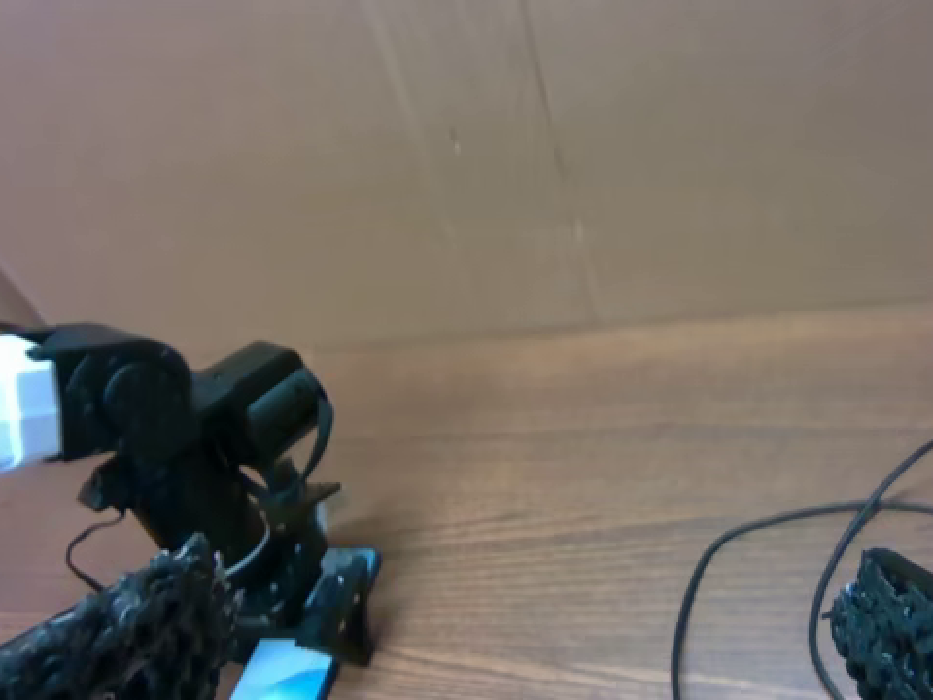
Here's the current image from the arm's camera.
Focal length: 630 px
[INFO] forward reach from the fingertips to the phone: 23.3 cm
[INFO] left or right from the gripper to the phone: left
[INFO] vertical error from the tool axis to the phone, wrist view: 32.0 cm down
